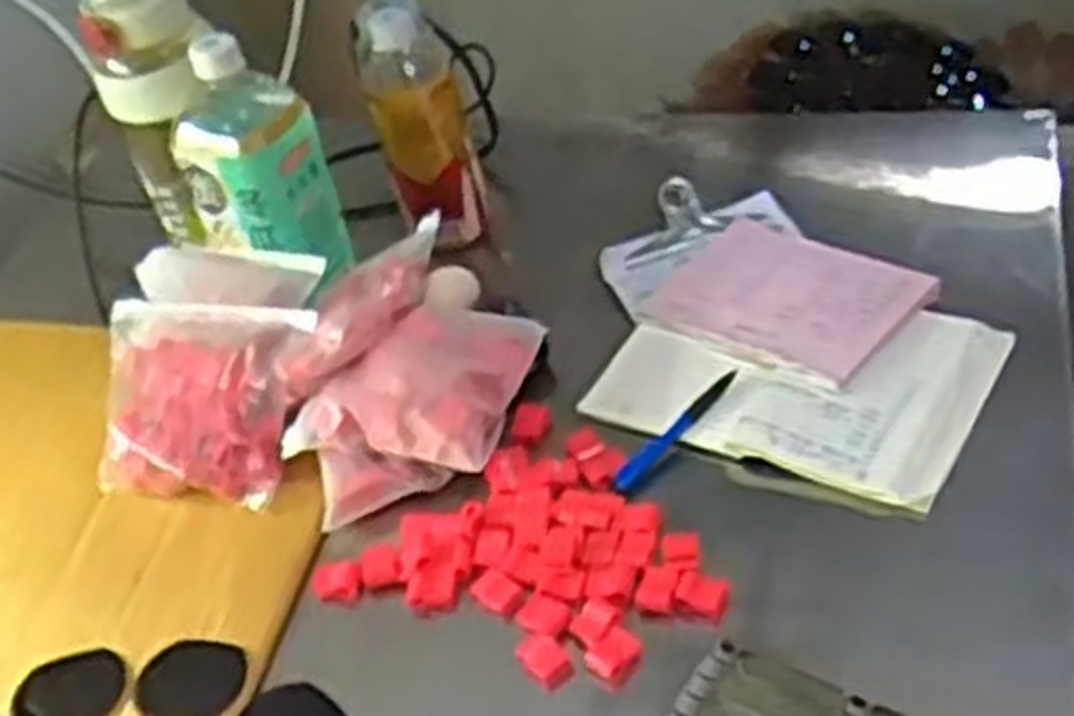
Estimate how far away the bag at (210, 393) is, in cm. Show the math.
Edges: (202, 247), (175, 496)
Actual size ≈ 16.8 cm
Apparent size = √((202 − 175)² + (496 − 247)²) = 250 px
Focal length ≈ 1340 px
Depth = focal length × actual size / apparent size = 1340 × 16.8 / 250 = 90.0 cm
